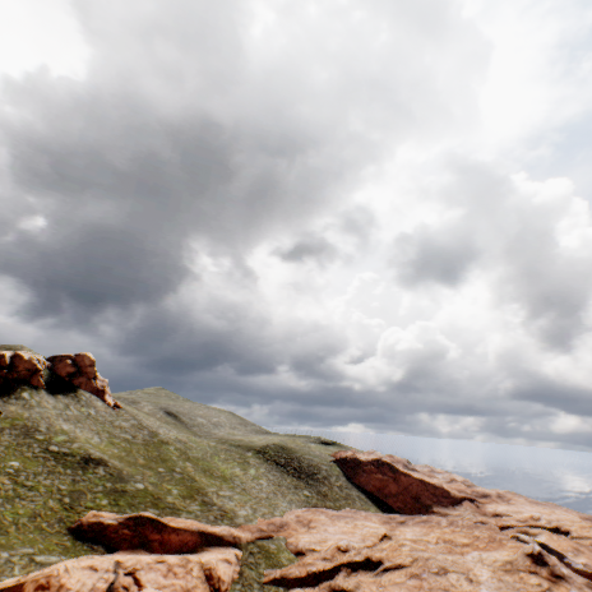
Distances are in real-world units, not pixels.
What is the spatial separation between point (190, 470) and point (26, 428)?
2333cm

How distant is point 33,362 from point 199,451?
101 feet

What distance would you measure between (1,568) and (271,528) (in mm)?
28485

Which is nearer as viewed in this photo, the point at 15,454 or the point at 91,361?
the point at 15,454

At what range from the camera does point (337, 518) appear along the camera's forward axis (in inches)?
2345

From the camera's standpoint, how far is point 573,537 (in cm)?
6268

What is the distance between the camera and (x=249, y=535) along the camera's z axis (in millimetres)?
50626

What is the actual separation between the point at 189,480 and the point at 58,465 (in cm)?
1708

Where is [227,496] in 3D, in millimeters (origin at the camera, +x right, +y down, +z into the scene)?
(-9397, 28752, 59442)

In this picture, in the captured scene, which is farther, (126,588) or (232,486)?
(232,486)

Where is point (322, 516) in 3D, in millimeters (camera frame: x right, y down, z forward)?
(4108, 32096, 59713)

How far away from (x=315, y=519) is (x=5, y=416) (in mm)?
45593

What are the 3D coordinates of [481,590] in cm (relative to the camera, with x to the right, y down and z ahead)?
(1877, 2954, 4020)

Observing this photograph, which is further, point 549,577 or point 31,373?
point 31,373

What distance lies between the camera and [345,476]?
79545 millimetres

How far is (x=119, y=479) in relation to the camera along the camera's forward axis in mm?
55247

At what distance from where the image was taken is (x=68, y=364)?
7714 centimetres

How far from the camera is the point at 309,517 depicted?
2319 inches

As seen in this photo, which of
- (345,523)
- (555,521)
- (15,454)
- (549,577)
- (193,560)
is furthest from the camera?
(555,521)

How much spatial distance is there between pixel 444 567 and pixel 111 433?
171 ft

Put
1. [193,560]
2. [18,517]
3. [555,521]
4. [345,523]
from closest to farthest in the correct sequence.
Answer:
[193,560] < [18,517] < [345,523] < [555,521]

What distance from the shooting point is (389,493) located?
77.1m

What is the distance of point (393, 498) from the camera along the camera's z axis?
250ft
